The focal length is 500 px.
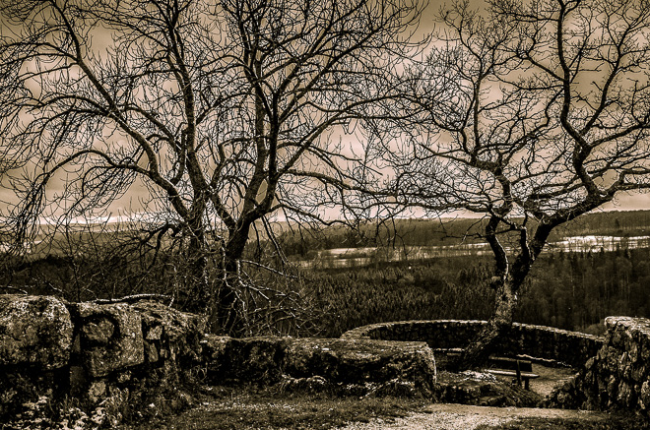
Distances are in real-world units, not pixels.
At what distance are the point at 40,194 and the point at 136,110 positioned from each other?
7.14 ft

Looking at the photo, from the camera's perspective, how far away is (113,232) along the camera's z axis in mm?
9448

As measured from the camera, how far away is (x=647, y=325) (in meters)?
6.07

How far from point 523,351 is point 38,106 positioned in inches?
464

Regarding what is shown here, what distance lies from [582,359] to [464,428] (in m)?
7.89

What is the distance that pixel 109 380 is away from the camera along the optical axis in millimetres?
5253

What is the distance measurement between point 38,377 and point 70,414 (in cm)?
44

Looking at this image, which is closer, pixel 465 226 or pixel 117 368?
pixel 117 368

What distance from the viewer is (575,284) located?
17809 mm

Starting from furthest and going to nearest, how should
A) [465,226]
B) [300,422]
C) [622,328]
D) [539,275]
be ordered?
1. [539,275]
2. [465,226]
3. [622,328]
4. [300,422]

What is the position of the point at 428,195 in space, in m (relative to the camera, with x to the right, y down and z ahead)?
(2.15, -0.41, 10.14)

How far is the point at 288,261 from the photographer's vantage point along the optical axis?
9.34 meters

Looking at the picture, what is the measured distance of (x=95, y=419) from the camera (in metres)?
4.89

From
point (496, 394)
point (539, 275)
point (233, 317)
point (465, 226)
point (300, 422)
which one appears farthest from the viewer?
point (539, 275)

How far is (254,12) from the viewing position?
321 inches

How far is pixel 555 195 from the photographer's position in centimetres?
1046

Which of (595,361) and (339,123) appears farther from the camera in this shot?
(339,123)

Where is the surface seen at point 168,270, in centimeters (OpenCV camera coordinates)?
(-275, 97, 922)

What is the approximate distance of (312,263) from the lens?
45.5 ft

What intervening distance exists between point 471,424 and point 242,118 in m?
6.94

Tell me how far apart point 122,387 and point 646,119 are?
35.6ft

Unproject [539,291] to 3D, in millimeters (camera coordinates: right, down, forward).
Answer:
(7676, 2740, 17443)

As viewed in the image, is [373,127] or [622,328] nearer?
[622,328]
